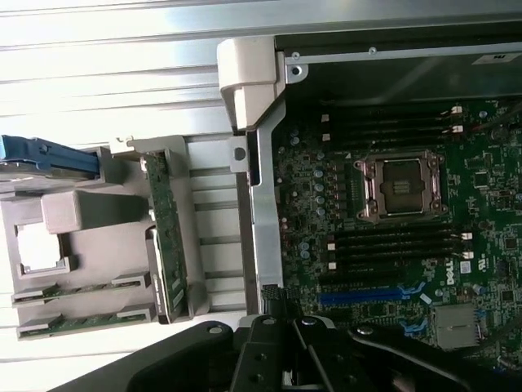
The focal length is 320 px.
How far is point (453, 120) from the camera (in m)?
0.341
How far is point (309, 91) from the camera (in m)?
0.300
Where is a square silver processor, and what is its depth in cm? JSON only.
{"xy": [401, 180], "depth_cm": 35.2}
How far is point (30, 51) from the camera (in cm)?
36.9
